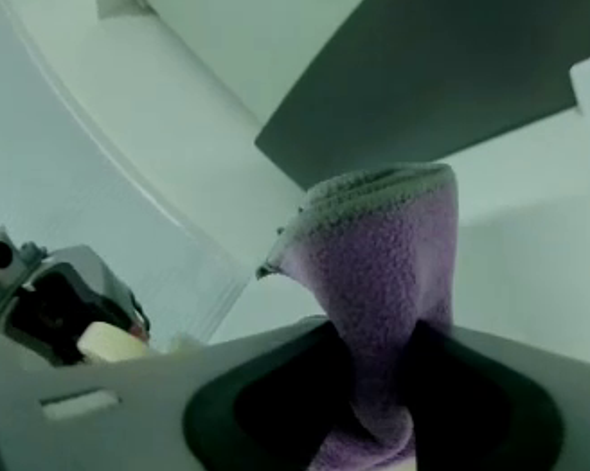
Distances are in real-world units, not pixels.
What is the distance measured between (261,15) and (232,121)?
42.4 centimetres

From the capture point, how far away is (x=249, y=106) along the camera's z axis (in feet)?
2.991

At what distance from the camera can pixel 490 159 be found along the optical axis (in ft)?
0.909

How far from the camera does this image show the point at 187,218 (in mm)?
903

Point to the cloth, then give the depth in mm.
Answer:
(376, 261), 82 mm

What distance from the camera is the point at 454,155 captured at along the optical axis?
0.352 meters

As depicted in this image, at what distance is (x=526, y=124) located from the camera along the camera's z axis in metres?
0.240

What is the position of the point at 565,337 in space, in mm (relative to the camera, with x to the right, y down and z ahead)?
(164, 75, 117)

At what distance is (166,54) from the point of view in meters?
0.868

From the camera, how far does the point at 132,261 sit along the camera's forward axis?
0.859 meters

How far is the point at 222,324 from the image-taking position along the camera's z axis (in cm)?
84.2

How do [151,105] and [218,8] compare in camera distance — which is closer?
[218,8]

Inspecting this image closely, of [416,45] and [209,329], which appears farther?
[209,329]

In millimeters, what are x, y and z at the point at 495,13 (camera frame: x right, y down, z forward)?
(184, -219, 163)

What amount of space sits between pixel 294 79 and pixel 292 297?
21.91 inches

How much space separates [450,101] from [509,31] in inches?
4.70

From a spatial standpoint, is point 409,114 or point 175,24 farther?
point 175,24

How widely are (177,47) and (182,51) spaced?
26 mm
